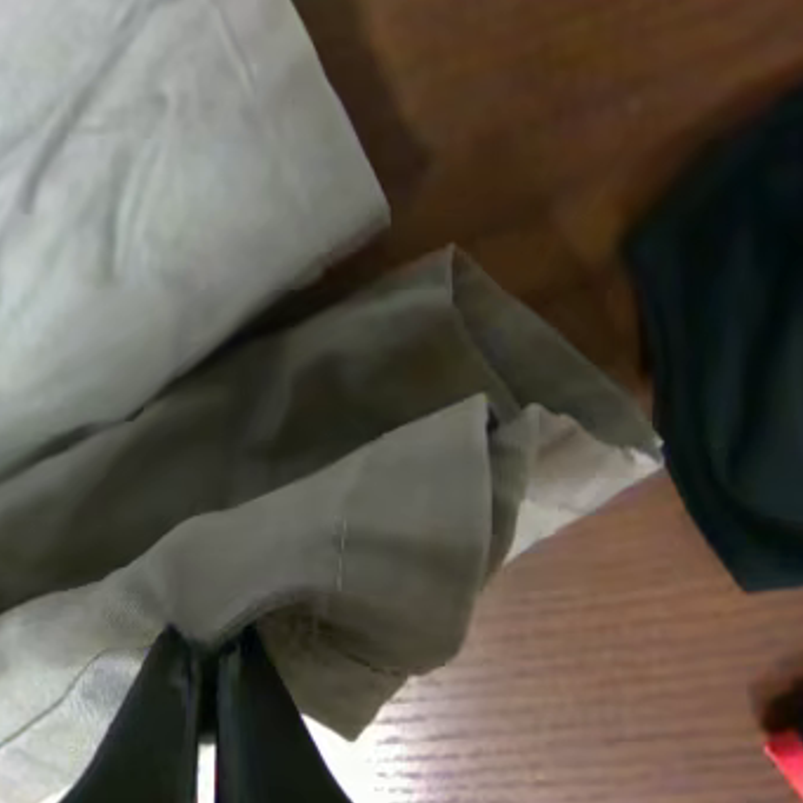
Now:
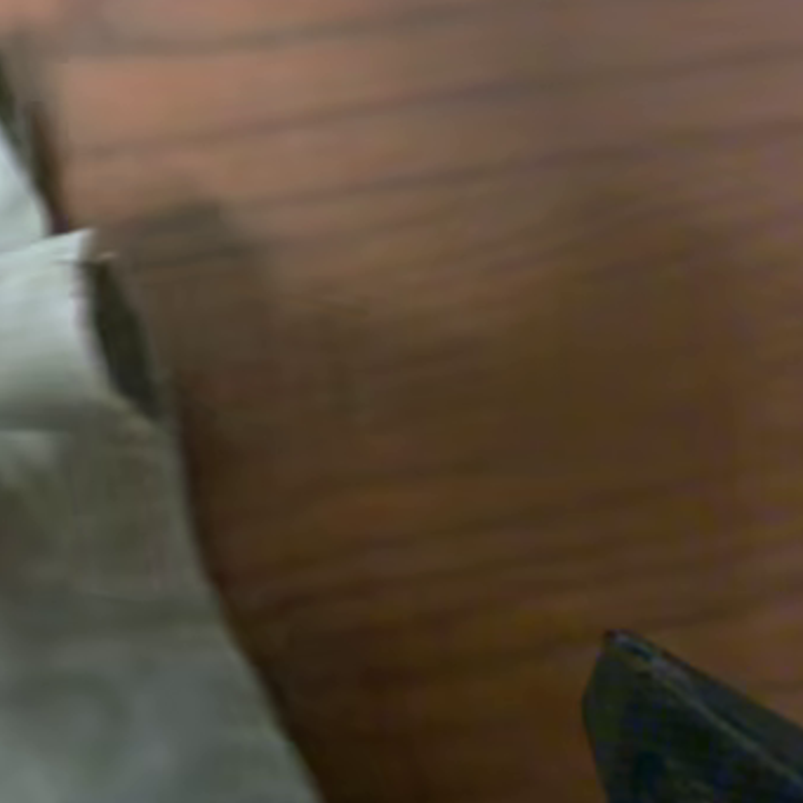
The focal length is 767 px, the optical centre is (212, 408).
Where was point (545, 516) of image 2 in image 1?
out of view
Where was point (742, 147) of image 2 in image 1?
out of view
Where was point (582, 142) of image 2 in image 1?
out of view
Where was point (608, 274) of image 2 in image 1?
out of view
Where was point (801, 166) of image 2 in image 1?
out of view
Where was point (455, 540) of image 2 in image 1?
out of view
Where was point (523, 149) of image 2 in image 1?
out of view
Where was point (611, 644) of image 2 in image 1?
on the gripper
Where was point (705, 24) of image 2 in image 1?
out of view
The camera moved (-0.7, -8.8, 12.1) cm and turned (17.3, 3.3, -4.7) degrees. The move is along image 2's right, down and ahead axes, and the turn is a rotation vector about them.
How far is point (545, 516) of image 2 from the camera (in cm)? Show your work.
Match in image 1: out of view, so can't triangulate
Depth by eye ≈ 12.7 cm
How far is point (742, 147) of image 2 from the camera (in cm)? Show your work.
Match in image 1: out of view, so can't triangulate
Depth by eye ≈ 13.6 cm
